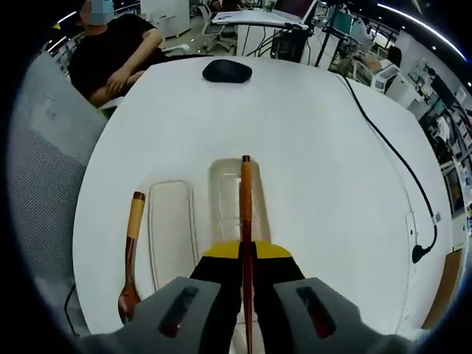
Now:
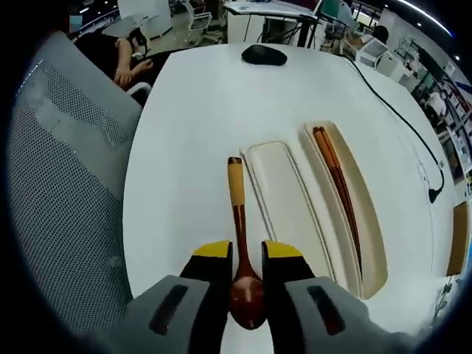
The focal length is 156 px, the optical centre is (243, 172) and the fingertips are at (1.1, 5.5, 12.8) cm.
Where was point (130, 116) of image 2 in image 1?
[94, 132]
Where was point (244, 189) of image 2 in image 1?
[140, 225]
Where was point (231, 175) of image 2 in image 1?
[132, 210]
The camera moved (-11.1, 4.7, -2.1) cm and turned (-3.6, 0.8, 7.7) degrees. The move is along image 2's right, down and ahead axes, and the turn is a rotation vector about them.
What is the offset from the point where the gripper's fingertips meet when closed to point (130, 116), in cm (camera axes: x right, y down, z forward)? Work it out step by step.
Match in image 1: (94, 132)
Lens distortion: too large to triangulate
Depth by eye ~ 20.1 cm
Right of the camera ~ -19.4 cm
Down from the camera ~ -9.4 cm
From the fingertips = (right, down, depth) - fingertips = (-19.4, -9.4, 20.1) - (1.1, 5.5, 12.8) = (-20.5, -14.9, 7.3) cm
Would closing now pinch that exact spot? no
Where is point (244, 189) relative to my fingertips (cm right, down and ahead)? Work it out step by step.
Match in image 1: (140, 225)
Lens distortion: too large to triangulate
Depth by eye ~ 16.3 cm
Right of the camera = (x - centre x) * depth / focal length = (244 - 243) * 16.3 / 156 = 0.1 cm
Down from the camera = (y - centre y) * depth / focal length = (189 - 172) * 16.3 / 156 = 1.8 cm
From the fingertips = (right, down, depth) - fingertips = (0.1, 1.8, 16.3) - (1.1, 5.5, 12.8) = (-1.0, -3.7, 3.5) cm
Would closing now pinch that exact spot? no
